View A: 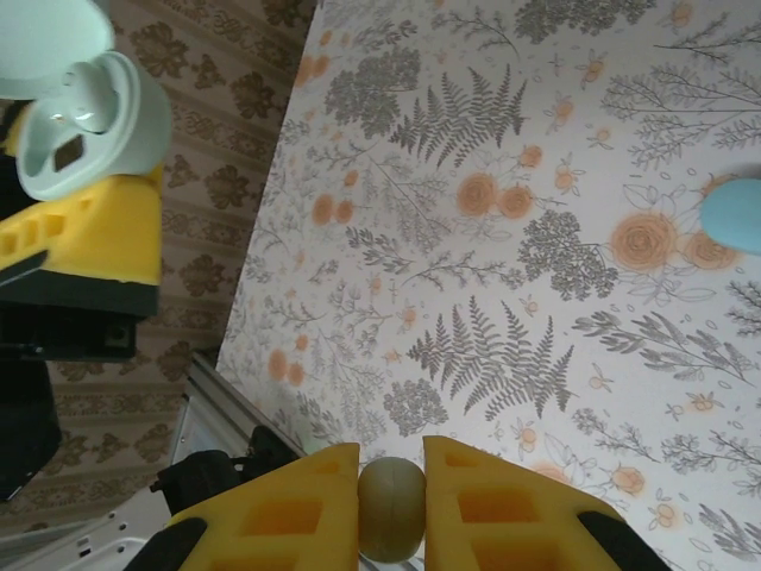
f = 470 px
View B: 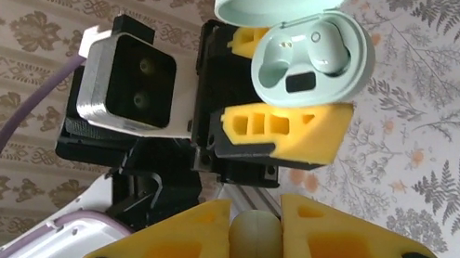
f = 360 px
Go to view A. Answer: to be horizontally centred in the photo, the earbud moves right.
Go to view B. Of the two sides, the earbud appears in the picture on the right.
